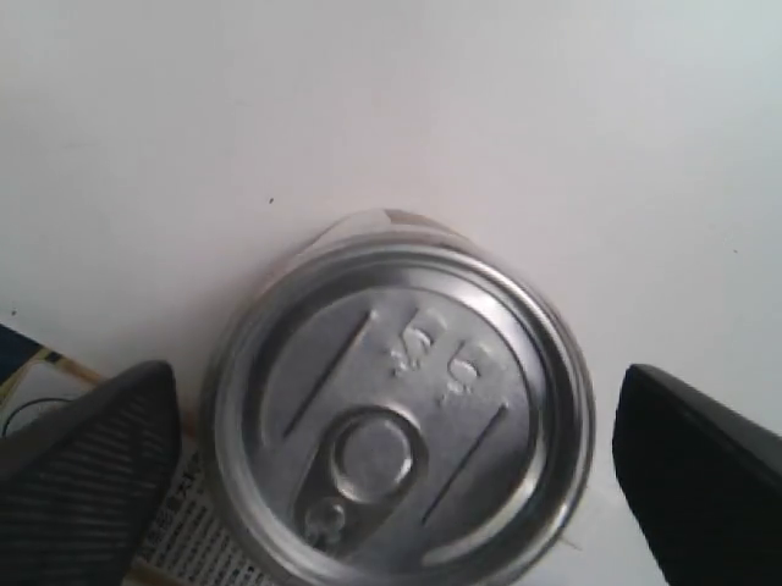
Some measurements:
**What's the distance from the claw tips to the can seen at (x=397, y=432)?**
11 mm.

